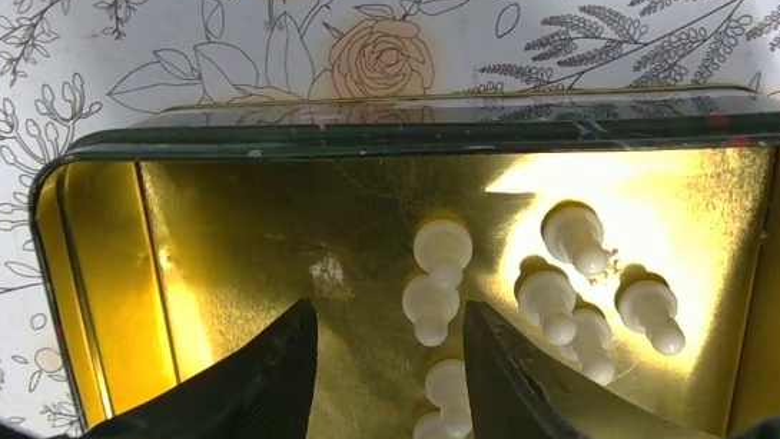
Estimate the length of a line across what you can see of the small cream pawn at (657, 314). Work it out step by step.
Real size ≈ 1.4 cm
Opposite edges: (639, 333), (675, 297)
Apparent size = √((675 - 639)² + (333 - 297)²) = 51 px
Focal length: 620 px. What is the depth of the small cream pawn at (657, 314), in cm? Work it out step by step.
Distance from the camera = focal length · real size / apparent size = 620 · 1.4 / 51 = 17.0 cm
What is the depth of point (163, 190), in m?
0.168
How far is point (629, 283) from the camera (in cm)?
17.4
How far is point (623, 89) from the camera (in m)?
0.160
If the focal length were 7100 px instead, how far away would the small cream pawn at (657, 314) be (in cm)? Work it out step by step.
Distance from the camera = focal length · real size / apparent size = 7100 · 1.4 / 51 = 194.9 cm
